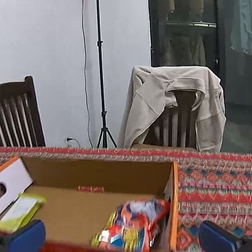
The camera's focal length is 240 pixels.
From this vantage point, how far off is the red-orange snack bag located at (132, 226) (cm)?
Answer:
The red-orange snack bag located at (132, 226) sits 29.4 cm from the camera.
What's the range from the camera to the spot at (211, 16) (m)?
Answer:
From the viewpoint of this photo, the spot at (211, 16) is 1.822 m away.
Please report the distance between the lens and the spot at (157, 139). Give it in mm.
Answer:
The spot at (157, 139) sits 1336 mm from the camera.
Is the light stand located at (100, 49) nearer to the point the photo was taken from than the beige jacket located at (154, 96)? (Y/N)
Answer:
N.
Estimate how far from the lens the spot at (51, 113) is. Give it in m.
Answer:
Relative to the camera, the spot at (51, 113) sits at a depth of 1.428 m.
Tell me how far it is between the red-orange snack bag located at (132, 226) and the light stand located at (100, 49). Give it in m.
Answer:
The distance from the red-orange snack bag located at (132, 226) to the light stand located at (100, 49) is 1.638 m.
